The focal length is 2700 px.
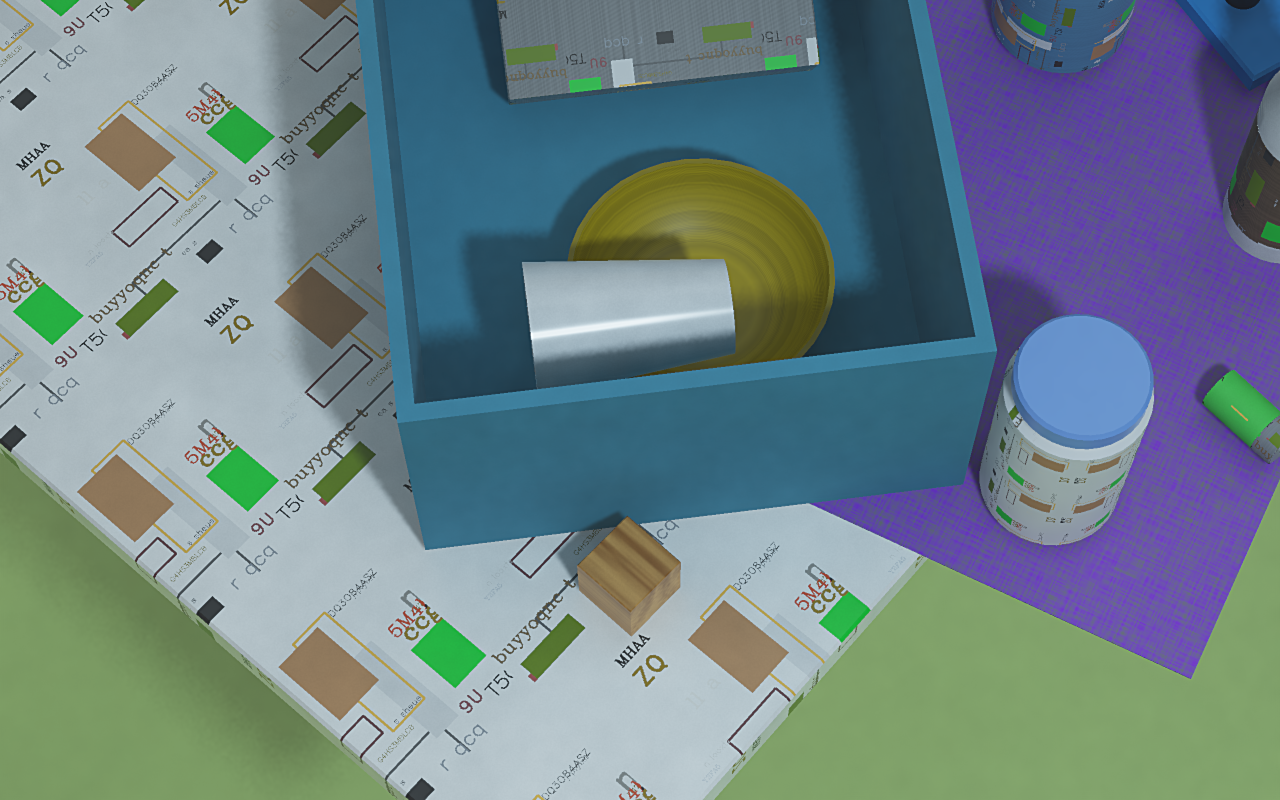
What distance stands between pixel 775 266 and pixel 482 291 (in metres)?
0.168

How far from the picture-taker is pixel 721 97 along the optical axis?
1.602 meters

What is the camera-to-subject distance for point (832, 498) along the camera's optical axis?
1493 mm

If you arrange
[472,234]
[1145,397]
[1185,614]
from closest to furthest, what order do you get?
[1145,397]
[1185,614]
[472,234]

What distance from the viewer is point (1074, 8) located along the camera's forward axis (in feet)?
5.054

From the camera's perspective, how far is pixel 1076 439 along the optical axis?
4.452ft

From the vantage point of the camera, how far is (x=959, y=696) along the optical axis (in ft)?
7.654

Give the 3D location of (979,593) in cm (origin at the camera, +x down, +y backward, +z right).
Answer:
(17.0, -237.3, 29.8)

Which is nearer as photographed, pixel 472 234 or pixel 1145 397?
pixel 1145 397

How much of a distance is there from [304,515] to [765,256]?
0.301 meters

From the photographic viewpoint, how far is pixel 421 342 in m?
1.536

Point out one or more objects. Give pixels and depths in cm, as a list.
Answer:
- cube [629, 575]: 143.7 cm
- jar [1066, 429]: 135.7 cm

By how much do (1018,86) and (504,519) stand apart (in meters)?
0.417

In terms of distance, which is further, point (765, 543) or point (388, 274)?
point (765, 543)

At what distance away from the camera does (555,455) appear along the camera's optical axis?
139.2 cm

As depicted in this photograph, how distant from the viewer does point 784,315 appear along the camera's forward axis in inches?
60.25

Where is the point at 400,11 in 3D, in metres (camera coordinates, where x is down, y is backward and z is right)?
(-0.234, -1.629, -0.144)

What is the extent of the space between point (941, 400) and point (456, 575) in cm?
28.7
